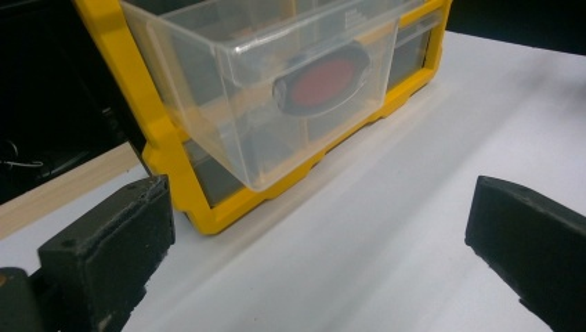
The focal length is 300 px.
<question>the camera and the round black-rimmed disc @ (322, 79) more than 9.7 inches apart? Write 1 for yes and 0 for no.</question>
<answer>0</answer>
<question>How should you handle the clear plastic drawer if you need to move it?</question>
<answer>Gently, keeping it level</answer>
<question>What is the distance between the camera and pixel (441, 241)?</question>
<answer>approx. 10.2 inches</answer>
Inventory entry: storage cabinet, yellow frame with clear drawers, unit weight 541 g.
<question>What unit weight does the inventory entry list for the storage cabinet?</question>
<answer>The entry lists a unit weight of 541 g.</answer>
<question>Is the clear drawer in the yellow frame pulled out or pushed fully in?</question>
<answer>Pulled out</answer>
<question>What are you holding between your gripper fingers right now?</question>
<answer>I'm not holding anything; my gripper fingers are apart and empty.</answer>
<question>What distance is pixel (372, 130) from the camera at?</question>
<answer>approx. 14.9 inches</answer>
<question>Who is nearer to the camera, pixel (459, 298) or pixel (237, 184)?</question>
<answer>pixel (459, 298)</answer>
